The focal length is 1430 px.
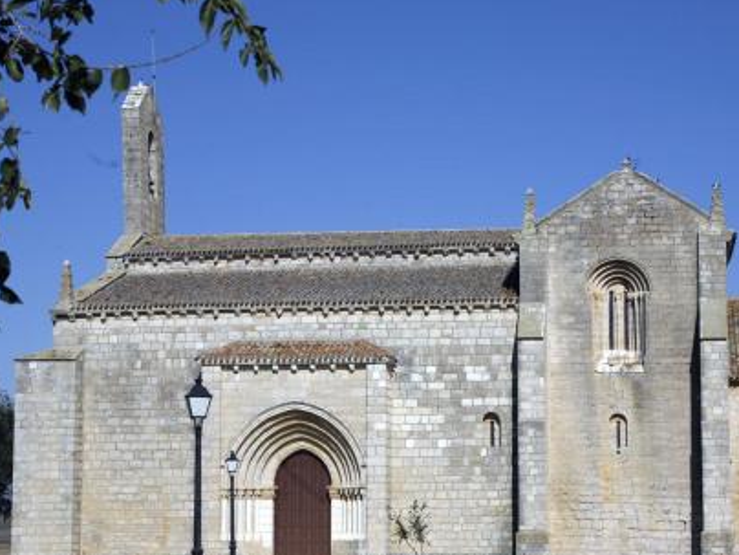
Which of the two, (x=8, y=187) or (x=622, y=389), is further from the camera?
(x=622, y=389)

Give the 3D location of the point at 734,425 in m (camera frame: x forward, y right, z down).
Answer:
(37.17, 9.58, 3.88)

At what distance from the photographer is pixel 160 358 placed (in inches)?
1563

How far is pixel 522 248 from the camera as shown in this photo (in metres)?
38.6

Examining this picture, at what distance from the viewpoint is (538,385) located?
122 feet

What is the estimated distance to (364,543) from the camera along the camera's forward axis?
37940 millimetres

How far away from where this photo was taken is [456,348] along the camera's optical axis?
3867cm

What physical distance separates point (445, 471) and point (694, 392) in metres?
6.89

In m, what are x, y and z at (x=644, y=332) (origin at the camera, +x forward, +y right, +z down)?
(37.96, 7.34, 1.46)

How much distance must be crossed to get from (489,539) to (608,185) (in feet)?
33.0

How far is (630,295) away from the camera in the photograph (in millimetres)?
38394

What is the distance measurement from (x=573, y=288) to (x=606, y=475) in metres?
5.08

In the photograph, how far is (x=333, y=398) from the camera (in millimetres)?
38511

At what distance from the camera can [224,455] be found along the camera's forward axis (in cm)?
3895

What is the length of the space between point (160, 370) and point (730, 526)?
15823 mm

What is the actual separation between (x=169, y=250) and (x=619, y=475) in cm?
1520

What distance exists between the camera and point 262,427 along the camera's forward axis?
38939 millimetres

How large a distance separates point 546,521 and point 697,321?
6626 mm

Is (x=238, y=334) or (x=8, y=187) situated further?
(x=238, y=334)

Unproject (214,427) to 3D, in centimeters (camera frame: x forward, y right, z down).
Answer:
(3890, -418, 406)
